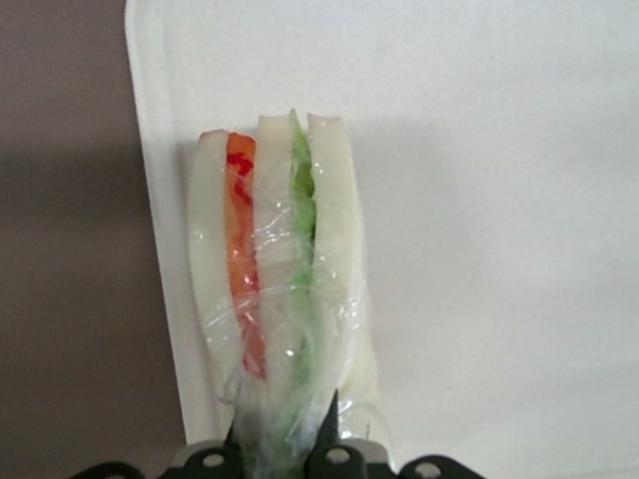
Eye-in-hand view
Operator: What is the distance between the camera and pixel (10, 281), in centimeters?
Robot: 24.1 cm
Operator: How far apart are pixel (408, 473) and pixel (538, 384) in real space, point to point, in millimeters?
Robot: 171 mm
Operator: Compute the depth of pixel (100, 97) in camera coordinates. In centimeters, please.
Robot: 22.5 cm
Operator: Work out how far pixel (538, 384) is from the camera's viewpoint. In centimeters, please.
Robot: 25.6 cm
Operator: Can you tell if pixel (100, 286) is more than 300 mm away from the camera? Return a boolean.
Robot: False
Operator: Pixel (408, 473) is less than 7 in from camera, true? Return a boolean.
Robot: True
